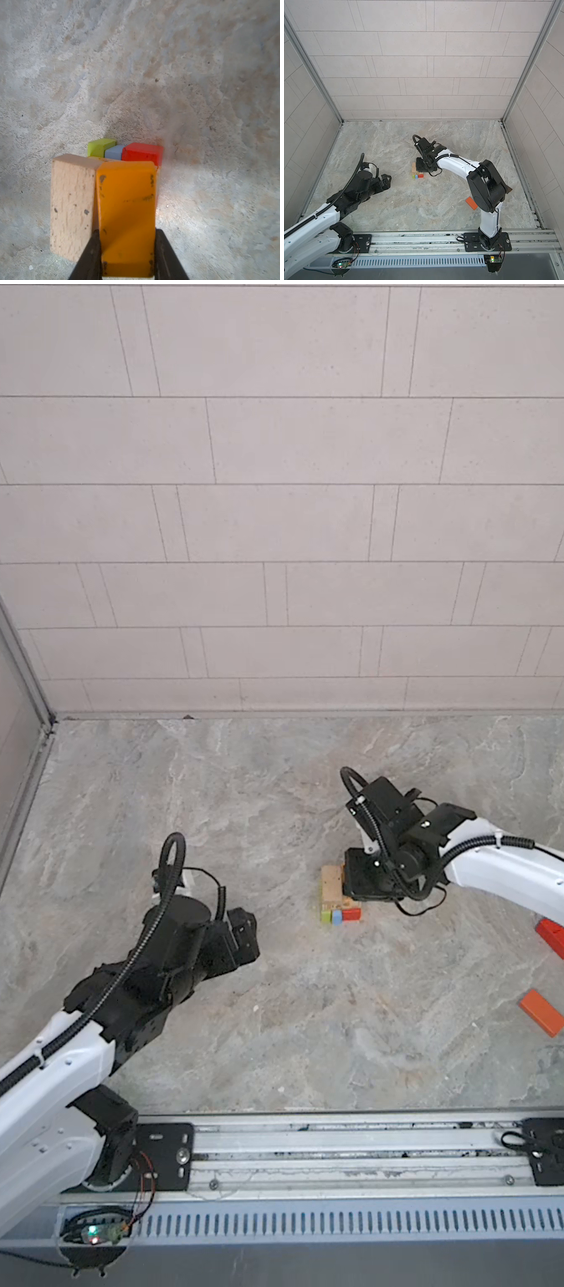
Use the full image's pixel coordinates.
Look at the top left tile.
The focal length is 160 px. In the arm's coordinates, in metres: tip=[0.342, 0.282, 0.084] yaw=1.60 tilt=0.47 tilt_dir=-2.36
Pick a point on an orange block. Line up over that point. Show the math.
Orange block: pixel (126, 211)
Spot straight below the gripper: (126, 240)
Error right in the picture ≈ 0.004 m
Error up in the picture ≈ 0.023 m
Picture right, in the arm's axes = (cos(yaw), sin(yaw)) = (cos(1.60), sin(1.60)) = (-0.029, 1.000)
Picture up, in the arm's axes = (-sin(yaw), cos(yaw)) = (-1.000, -0.029)
Move = error right · picture right + error up · picture up = 0.004 · (-0.029, 1.000) + 0.023 · (-1.000, -0.029) = (-0.023, 0.003) m
New position = tip + move = (0.342, 0.282) + (-0.023, 0.003) = (0.319, 0.285) m
Distance to move = √((-0.023)² + 0.003²) = 0.023 m
Lined up to begin with (within 0.02 m)? 0.023 ≥ 0.02, so no
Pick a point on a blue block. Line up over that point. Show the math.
Blue block: pixel (113, 152)
Spot straight below the gripper: (126, 240)
Error right in the picture ≈ -0.024 m
Error up in the picture ≈ 0.041 m
Picture right, in the arm's axes = (cos(yaw), sin(yaw)) = (cos(1.60), sin(1.60)) = (-0.029, 1.000)
Picture up, in the arm's axes = (-sin(yaw), cos(yaw)) = (-1.000, -0.029)
Move = error right · picture right + error up · picture up = -0.024 · (-0.029, 1.000) + 0.041 · (-1.000, -0.029) = (-0.040, -0.025) m
New position = tip + move = (0.342, 0.282) + (-0.040, -0.025) = (0.302, 0.257) m
Distance to move = √((-0.040)² + (-0.025)²) = 0.047 m
Lined up to begin with (within 0.02 m)? 0.047 ≥ 0.02, so no
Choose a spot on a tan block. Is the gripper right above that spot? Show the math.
Tan block: pixel (72, 206)
Spot straight below the gripper: (126, 240)
Error right in the picture ≈ -0.030 m
Error up in the picture ≈ 0.019 m
Picture right, in the arm's axes = (cos(yaw), sin(yaw)) = (cos(1.60), sin(1.60)) = (-0.029, 1.000)
Picture up, in the arm's axes = (-sin(yaw), cos(yaw)) = (-1.000, -0.029)
Move = error right · picture right + error up · picture up = -0.030 · (-0.029, 1.000) + 0.019 · (-1.000, -0.029) = (-0.018, -0.031) m
New position = tip + move = (0.342, 0.282) + (-0.018, -0.031) = (0.324, 0.251) m
Distance to move = √((-0.018)² + (-0.031)²) = 0.036 m
Lined up (within 0.02 m)? 0.036 ≥ 0.02, so no
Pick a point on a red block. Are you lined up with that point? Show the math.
Red block: pixel (142, 153)
Spot straight below the gripper: (126, 240)
Error right in the picture ≈ -0.001 m
Error up in the picture ≈ 0.041 m
Picture right, in the arm's axes = (cos(yaw), sin(yaw)) = (cos(1.60), sin(1.60)) = (-0.029, 1.000)
Picture up, in the arm's axes = (-sin(yaw), cos(yaw)) = (-1.000, -0.029)
Move = error right · picture right + error up · picture up = -0.001 · (-0.029, 1.000) + 0.041 · (-1.000, -0.029) = (-0.041, -0.002) m
New position = tip + move = (0.342, 0.282) + (-0.041, -0.002) = (0.301, 0.280) m
Distance to move = √((-0.041)² + (-0.002)²) = 0.041 m
Lined up (within 0.02 m)? 0.041 ≥ 0.02, so no
